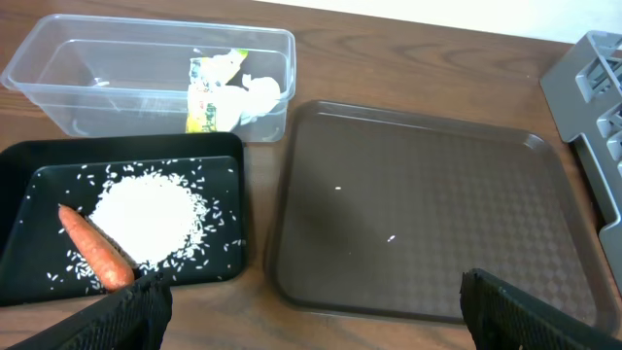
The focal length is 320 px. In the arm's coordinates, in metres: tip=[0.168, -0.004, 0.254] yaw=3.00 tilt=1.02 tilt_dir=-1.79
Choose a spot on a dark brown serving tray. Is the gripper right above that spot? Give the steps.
Dark brown serving tray: at (450, 185)
Where the gripper would land: (280, 347)
Error right in the picture ≈ 0.225 m
Error up in the picture ≈ 0.202 m
Picture right, in the arm's axes = (cos(yaw), sin(yaw)) = (cos(3.00), sin(3.00)) = (-0.990, 0.141)
Picture up, in the arm's axes = (-sin(yaw), cos(yaw)) = (-0.141, -0.990)
Move = error right × picture right + error up × picture up = 0.225 × (-0.990, 0.141) + 0.202 × (-0.141, -0.990) = (-0.251, -0.168) m
New position = tip + move = (0.168, -0.004) + (-0.251, -0.168) = (-0.083, -0.172) m
Distance to move = √((-0.251)² + (-0.168)²) = 0.302 m
Lined up (within 0.02 m)? 0.302 ≥ 0.02, so no
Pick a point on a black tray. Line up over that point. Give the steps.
Black tray: at (42, 164)
Where the gripper would land: (280, 347)
Error right in the picture ≈ -0.304 m
Error up in the picture ≈ 0.193 m
Picture right, in the arm's axes = (cos(yaw), sin(yaw)) = (cos(3.00), sin(3.00)) = (-0.990, 0.141)
Picture up, in the arm's axes = (-sin(yaw), cos(yaw)) = (-0.141, -0.990)
Move = error right × picture right + error up × picture up = -0.304 × (-0.990, 0.141) + 0.193 × (-0.141, -0.990) = (0.274, -0.234) m
New position = tip + move = (0.168, -0.004) + (0.274, -0.234) = (0.442, -0.238) m
Distance to move = √(0.274² + (-0.234)²) = 0.360 m
Lined up to begin with (within 0.02 m)? 0.360 ≥ 0.02, so no
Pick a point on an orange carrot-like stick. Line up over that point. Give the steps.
Orange carrot-like stick: at (111, 267)
Where the gripper would land: (280, 347)
Error right in the picture ≈ -0.173 m
Error up in the picture ≈ 0.066 m
Picture right, in the arm's axes = (cos(yaw), sin(yaw)) = (cos(3.00), sin(3.00)) = (-0.990, 0.141)
Picture up, in the arm's axes = (-sin(yaw), cos(yaw)) = (-0.141, -0.990)
Move = error right × picture right + error up × picture up = -0.173 × (-0.990, 0.141) + 0.066 × (-0.141, -0.990) = (0.162, -0.090) m
New position = tip + move = (0.168, -0.004) + (0.162, -0.090) = (0.330, -0.094) m
Distance to move = √(0.162² + (-0.090)²) = 0.185 m
Lined up to begin with (within 0.02 m)? 0.185 ≥ 0.02, so no
